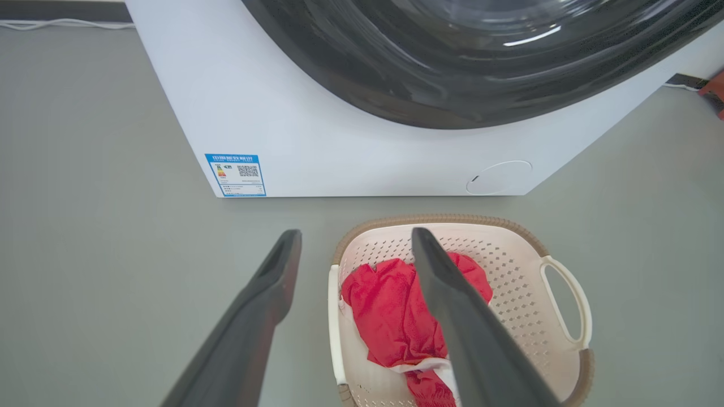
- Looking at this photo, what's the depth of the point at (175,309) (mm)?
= 393
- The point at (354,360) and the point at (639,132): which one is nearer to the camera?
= point at (354,360)
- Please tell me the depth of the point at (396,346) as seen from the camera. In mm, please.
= 376
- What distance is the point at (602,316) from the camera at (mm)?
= 485
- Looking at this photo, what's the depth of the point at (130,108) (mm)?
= 553
